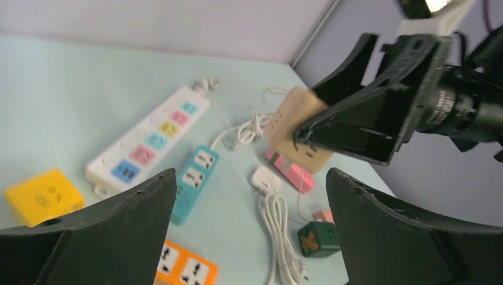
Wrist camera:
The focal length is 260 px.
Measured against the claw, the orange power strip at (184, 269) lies left.
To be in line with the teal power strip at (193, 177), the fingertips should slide four inches left.
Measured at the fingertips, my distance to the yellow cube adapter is twelve inches.
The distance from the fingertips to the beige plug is four inches.
